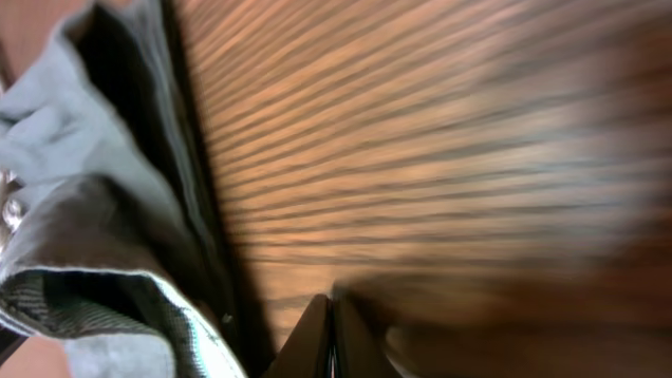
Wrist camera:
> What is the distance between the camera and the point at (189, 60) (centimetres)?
About 12.4 centimetres
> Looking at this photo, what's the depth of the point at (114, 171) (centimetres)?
About 15.2 centimetres
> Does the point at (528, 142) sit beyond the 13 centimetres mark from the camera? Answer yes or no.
No
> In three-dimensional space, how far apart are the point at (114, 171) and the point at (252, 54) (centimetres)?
About 9.5 centimetres
